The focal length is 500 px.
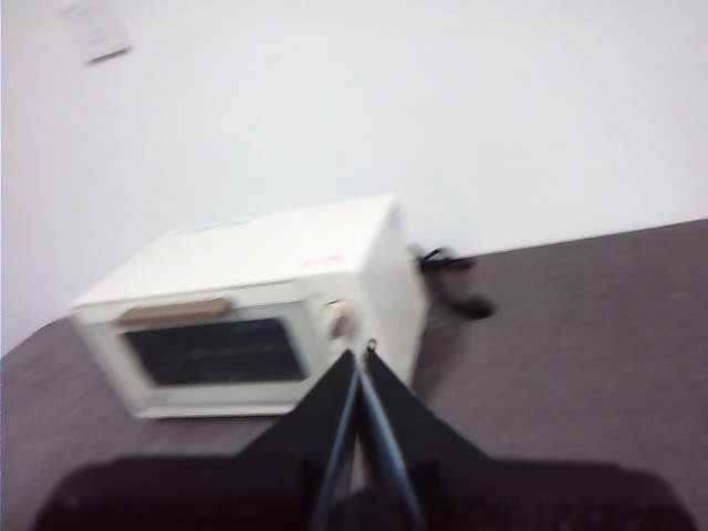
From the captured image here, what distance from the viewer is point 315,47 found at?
2.547 feet

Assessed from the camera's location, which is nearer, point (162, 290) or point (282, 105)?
point (162, 290)

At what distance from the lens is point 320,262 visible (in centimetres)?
49.6

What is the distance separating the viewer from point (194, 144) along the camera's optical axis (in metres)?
0.883

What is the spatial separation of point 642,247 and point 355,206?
0.455m

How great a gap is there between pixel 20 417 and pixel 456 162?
79.6cm

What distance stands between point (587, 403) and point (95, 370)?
76.0 cm

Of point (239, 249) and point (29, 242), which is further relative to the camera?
point (29, 242)

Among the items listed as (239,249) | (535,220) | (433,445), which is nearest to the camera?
(433,445)

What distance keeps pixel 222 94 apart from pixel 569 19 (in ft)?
1.781

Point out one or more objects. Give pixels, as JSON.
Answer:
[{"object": "black cord", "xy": [472, 308]}]

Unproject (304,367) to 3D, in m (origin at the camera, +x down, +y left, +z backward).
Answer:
(0.114, 0.063, -0.543)

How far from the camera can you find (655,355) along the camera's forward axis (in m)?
0.555

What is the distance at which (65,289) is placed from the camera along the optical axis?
1081 mm

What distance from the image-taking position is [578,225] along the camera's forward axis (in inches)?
32.91

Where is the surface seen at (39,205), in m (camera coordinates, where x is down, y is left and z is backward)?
(-0.116, 0.641, -0.993)

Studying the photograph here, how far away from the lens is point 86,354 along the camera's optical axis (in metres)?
0.908

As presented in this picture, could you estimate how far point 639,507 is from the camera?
5.4 cm
